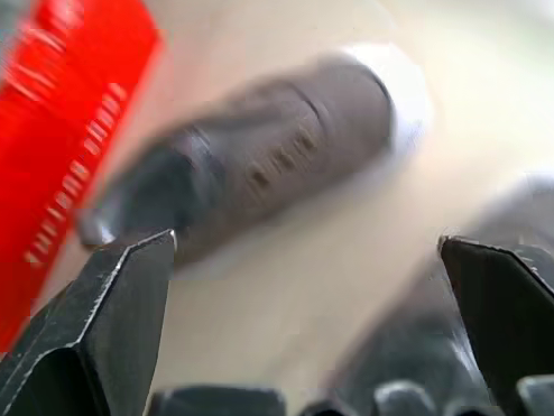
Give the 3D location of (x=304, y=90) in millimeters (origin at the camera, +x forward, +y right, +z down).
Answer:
(194, 12, -51)

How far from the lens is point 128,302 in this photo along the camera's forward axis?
7.2cm

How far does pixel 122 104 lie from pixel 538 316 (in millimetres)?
243

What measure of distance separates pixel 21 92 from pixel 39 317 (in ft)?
0.536

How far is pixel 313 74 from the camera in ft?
0.676

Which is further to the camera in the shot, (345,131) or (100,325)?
(345,131)

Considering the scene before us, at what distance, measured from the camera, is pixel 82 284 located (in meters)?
0.068

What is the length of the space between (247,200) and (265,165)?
1.5 centimetres

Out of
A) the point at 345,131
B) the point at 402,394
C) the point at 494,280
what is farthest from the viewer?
the point at 345,131

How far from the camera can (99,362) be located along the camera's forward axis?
2.40 inches

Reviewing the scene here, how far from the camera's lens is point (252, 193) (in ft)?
0.567

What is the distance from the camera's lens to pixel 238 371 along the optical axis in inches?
7.73

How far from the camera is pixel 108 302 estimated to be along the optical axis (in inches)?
2.58

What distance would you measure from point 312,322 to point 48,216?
143 millimetres

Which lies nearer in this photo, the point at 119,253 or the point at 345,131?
the point at 119,253

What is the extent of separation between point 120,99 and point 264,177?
0.129 meters

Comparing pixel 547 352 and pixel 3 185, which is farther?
pixel 3 185

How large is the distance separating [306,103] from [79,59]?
0.388 feet

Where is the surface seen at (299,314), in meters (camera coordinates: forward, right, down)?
(0.201, 0.011, 0.049)

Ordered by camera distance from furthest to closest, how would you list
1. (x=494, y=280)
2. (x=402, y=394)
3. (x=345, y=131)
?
(x=345, y=131) > (x=494, y=280) > (x=402, y=394)

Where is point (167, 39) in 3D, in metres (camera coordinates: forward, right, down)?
(0.284, -0.069, -0.106)

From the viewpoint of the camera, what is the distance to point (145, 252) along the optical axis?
0.272 feet

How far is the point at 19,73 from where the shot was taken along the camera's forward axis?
188 millimetres
